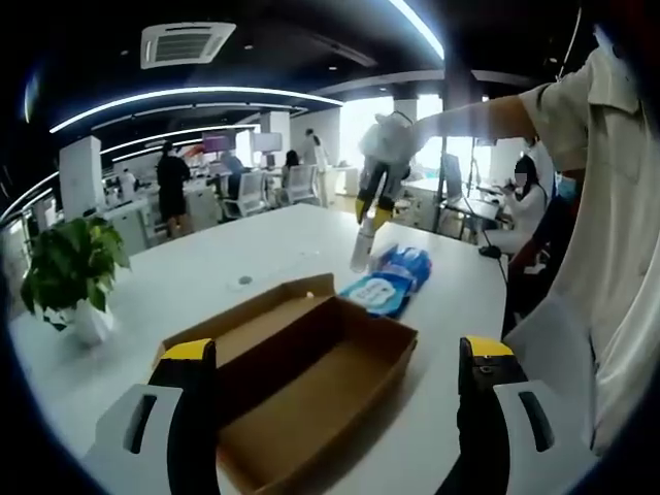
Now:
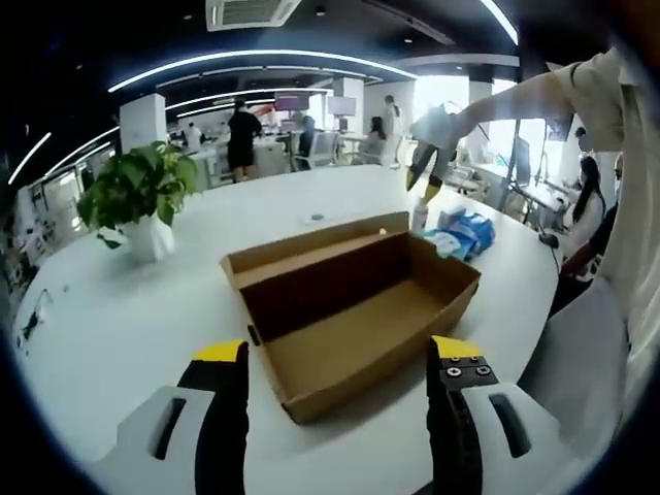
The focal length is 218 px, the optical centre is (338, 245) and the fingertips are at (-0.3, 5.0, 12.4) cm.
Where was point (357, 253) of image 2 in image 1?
[288, 329]
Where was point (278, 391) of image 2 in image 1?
[242, 489]
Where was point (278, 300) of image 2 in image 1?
[218, 393]
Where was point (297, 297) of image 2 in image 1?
[236, 386]
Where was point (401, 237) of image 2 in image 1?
[330, 302]
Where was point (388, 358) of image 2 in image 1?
[343, 432]
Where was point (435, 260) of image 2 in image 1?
[367, 321]
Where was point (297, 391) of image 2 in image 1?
[264, 478]
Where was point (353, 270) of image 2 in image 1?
[284, 349]
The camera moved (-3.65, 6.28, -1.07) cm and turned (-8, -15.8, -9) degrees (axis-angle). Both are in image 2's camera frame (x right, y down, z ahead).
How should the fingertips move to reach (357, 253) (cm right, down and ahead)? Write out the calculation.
In image 1: (288, 329)
Lens distortion: too large to triangulate
Estimated depth ≈ 32.0 cm
Right of the camera = (x - centre x) · depth / focal length = (357 - 338) · 32.0 / 218 = 2.8 cm
Down from the camera = (y - centre y) · depth / focal length = (253 - 245) · 32.0 / 218 = 1.2 cm
Offset = (right, down, depth) - fingertips = (2.8, 1.2, 32.0) - (-0.3, 5.0, 12.4) = (3.1, -3.8, 19.6) cm
Is that point where the fingertips would close? no
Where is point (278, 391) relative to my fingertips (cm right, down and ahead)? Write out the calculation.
In image 1: (242, 489)
Lens distortion: too large to triangulate
Estimated depth ≈ 14.0 cm
Right of the camera ≈ -4.7 cm
Down from the camera ≈ 11.5 cm
Offset = (right, down, depth) - fingertips = (-4.7, 11.5, 14.0) - (-0.3, 5.0, 12.4) = (-4.4, 6.5, 1.6) cm
Is that point where the fingertips would close? no
